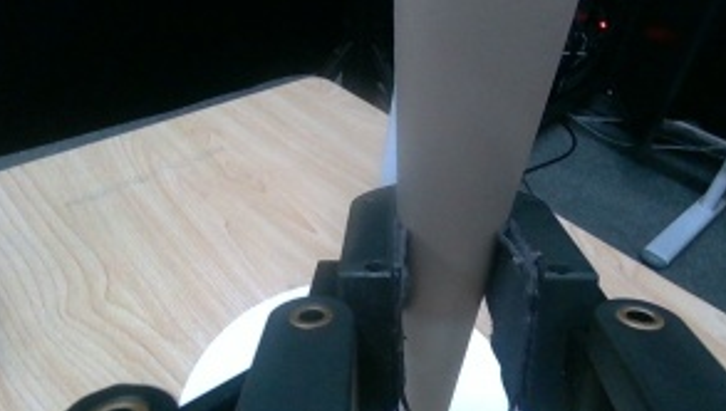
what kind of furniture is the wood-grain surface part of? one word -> table
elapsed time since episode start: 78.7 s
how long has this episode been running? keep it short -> 78.7 s
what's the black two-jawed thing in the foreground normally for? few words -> gripping and holding objects
Which is at a greater distance from the camera, the point at 48,330 or the point at pixel 474,100? -> The point at 48,330.
Depth to the point at 328,330, please. -> 2.7 inches.
What is the depth value of the point at 702,112? -> 68.4 inches.
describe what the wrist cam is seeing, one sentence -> A black two-jaw gripper is holding a long, smooth, pale greyish object upright above a wood-grain surface, with a white rounded shape below and a dark background.
What is the direct line distance between the point at 702,112 and the point at pixel 474,100? -> 80.0 inches.
